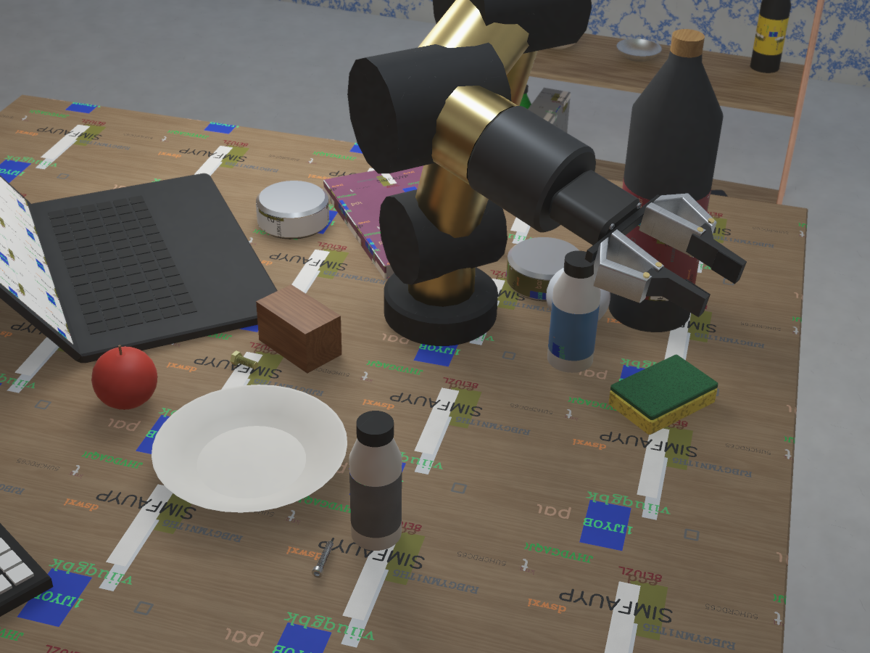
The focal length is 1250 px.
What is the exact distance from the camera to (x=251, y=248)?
1410mm

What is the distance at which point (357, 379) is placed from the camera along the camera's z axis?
1236 mm

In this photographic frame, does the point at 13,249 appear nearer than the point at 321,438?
No

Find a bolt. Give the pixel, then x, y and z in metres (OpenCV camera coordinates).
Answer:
(243,360), at (-0.191, 0.034, 1.244)

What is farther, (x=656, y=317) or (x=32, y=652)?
(x=656, y=317)

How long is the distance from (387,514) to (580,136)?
6.992ft

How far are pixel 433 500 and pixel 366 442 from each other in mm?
137

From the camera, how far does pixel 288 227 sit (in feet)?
4.712

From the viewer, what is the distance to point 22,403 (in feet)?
3.923

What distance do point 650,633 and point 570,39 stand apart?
487 millimetres

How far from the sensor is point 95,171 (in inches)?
61.97

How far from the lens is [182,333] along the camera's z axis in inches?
50.23

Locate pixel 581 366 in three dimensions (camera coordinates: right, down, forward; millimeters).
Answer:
(147, 40, 1250)

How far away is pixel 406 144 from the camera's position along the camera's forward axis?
3.088 feet

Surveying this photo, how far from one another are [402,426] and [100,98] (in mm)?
2237

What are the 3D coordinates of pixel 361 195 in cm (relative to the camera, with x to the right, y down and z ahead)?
(-8.9, -15.8, 150.1)

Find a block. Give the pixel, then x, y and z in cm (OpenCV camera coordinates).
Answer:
(299, 328), at (-13.3, 0.2, 122.3)

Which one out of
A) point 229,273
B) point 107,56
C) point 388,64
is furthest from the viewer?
point 107,56

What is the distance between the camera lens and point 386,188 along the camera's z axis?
59.71 inches
